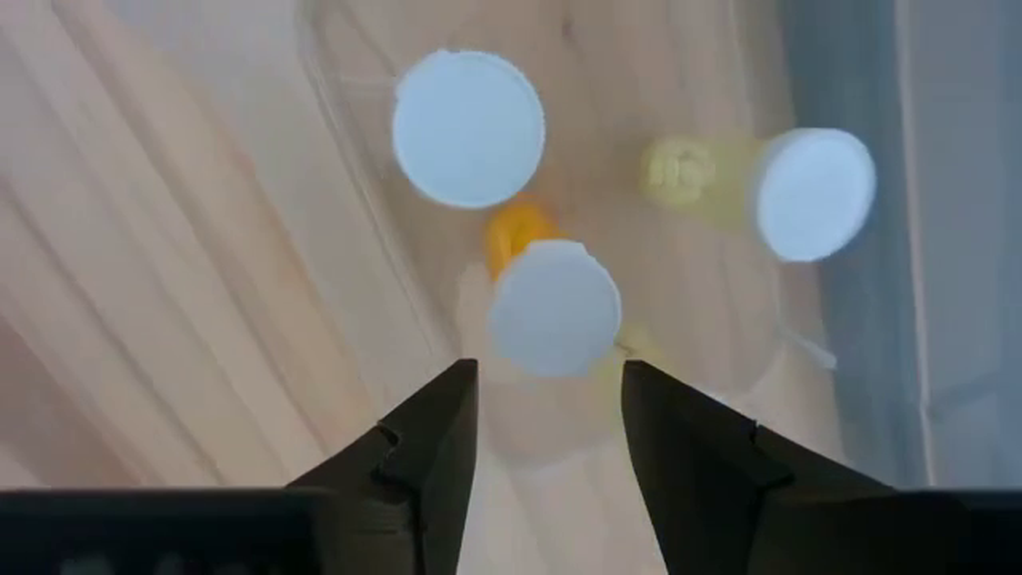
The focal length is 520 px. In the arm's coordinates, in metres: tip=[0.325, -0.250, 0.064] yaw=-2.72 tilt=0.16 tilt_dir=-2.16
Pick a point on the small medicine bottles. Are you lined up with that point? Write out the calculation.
Small medicine bottles: at (556, 307)
Spot straight below the gripper: (557, 377)
Gap right in the picture ≈ -0.001 m
Gap up in the picture ≈ 0.016 m
Picture right, in the arm's axes = (cos(yaw), sin(yaw)) = (cos(-2.72), sin(-2.72)) = (-0.912, -0.409)
Picture up, in the arm's axes = (-sin(yaw), cos(yaw)) = (0.409, -0.912)
Move = gap right · picture right + gap up · picture up = -0.001 · (-0.912, -0.409) + 0.016 · (0.409, -0.912) = (0.007, -0.014) m
Goal = tip + move = (0.325, -0.250) + (0.007, -0.014) = (0.332, -0.264) m
Distance to move = √(0.007² + (-0.014)²) = 0.016 m
Lined up (within 0.02 m)? 0.016 < 0.02, so yes
